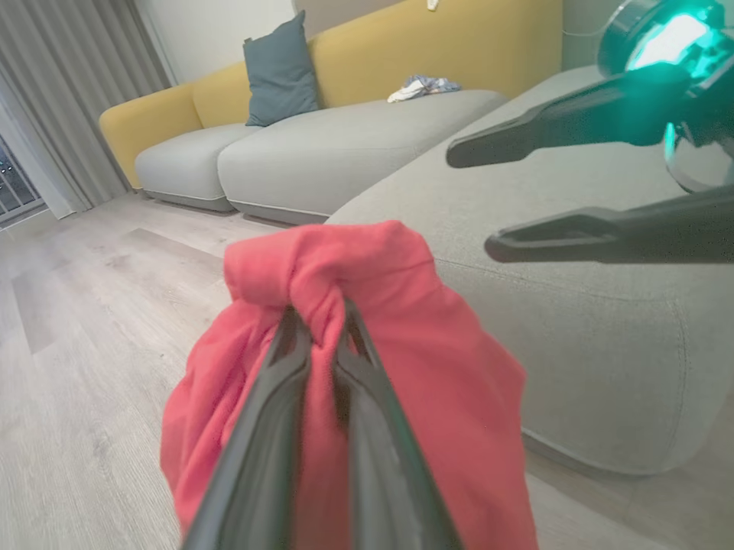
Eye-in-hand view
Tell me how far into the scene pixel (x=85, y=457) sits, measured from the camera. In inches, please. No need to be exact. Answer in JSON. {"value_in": 30}
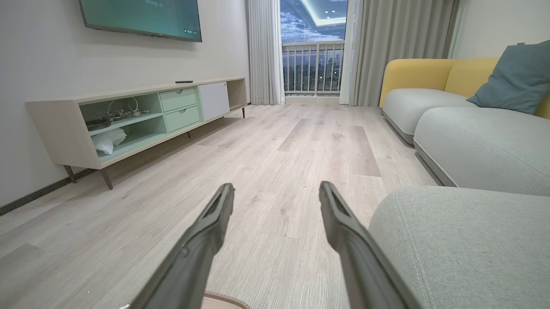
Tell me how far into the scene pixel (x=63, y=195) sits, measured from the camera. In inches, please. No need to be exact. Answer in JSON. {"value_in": 45}
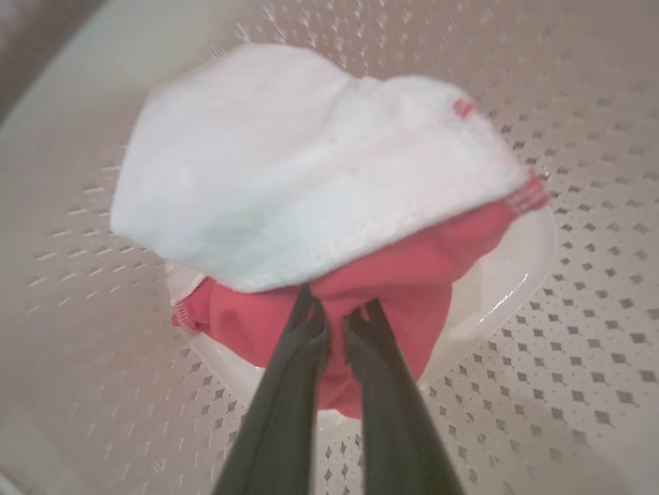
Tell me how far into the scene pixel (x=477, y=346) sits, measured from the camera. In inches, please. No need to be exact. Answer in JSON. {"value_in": 9}
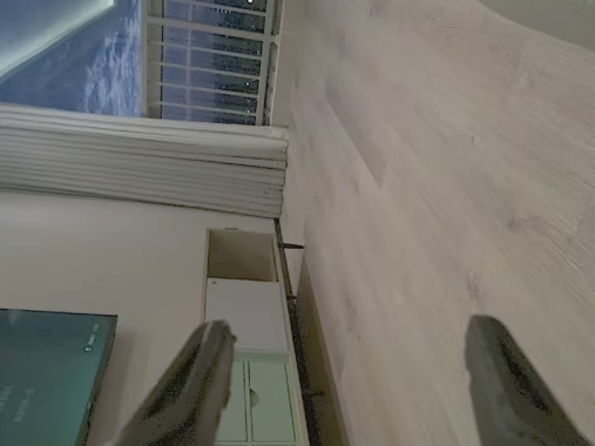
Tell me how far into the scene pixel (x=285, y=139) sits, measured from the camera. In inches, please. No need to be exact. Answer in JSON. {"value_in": 153}
